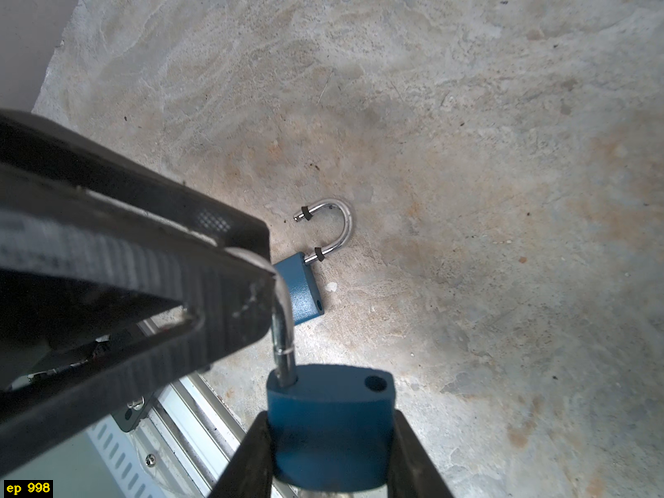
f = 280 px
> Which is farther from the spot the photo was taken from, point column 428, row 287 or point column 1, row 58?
Point column 1, row 58
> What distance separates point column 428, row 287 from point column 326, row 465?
~5 in
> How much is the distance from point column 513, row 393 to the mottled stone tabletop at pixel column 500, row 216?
~4 in
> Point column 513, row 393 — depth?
~6 in
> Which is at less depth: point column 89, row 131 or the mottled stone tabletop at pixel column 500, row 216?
The mottled stone tabletop at pixel column 500, row 216
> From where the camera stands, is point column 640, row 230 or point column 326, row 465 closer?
Point column 326, row 465
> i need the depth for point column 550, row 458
~6 in
